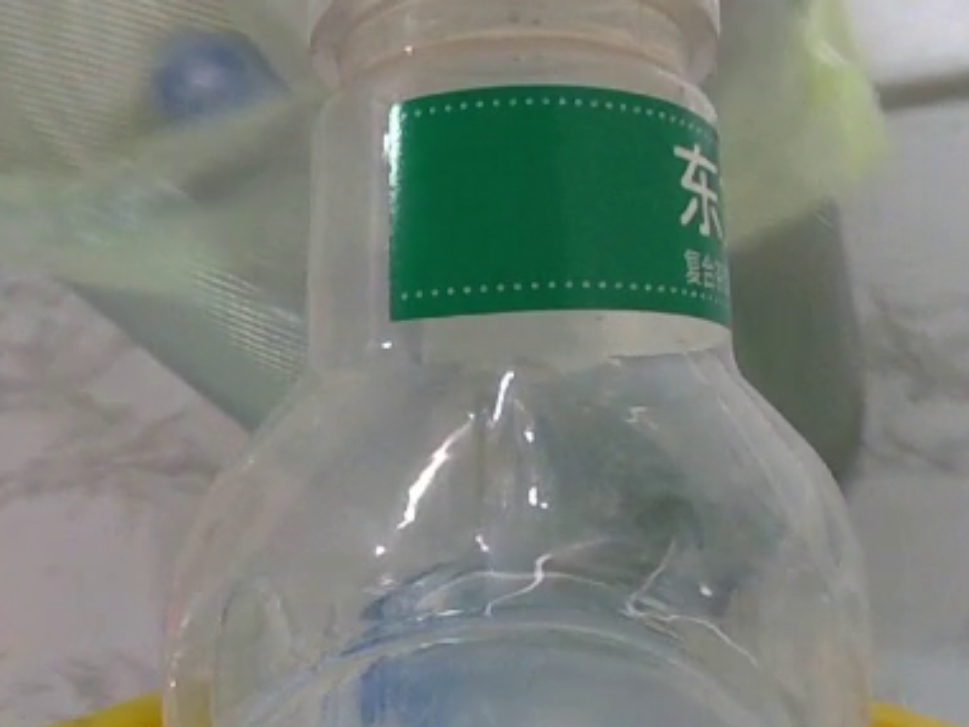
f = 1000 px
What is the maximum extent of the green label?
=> 0.029 metres
